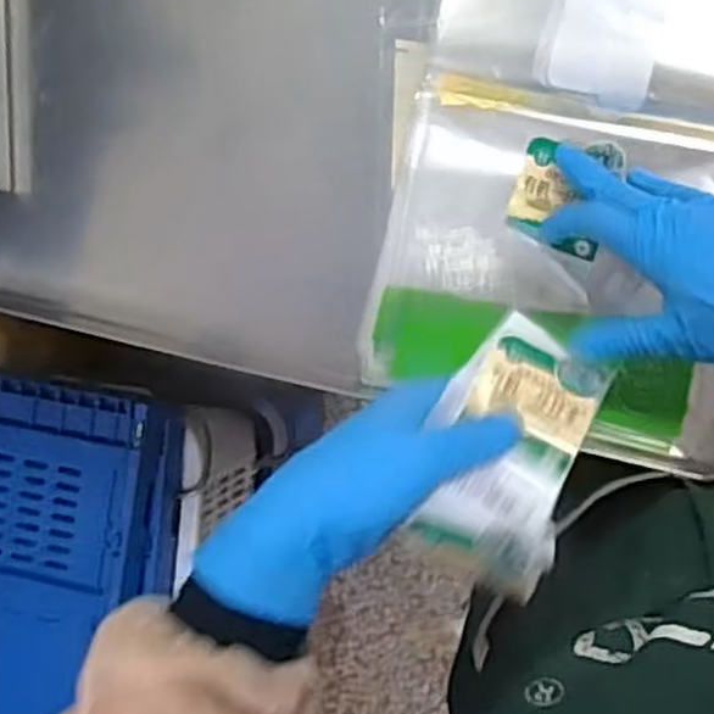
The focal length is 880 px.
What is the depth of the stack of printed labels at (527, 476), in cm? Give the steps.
Opposite edges: (544, 328), (469, 556)
Actual size ≈ 11.9 cm
Apparent size = sqrt((544 - 469)^2 + (556 - 328)^2) = 240 px
Distance from the camera = focal length * actual size / apparent size = 880 * 11.9 / 240 = 43.6 cm
